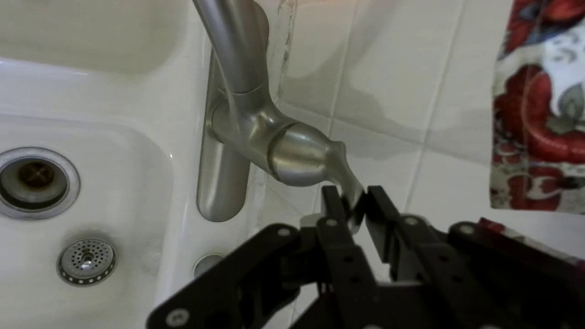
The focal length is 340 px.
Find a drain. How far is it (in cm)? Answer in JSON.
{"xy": [86, 263], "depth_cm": 53.2}
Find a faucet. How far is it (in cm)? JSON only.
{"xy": [252, 135], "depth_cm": 27.5}
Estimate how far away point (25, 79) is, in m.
0.323
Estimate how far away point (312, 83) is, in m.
0.353
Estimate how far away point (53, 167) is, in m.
0.498
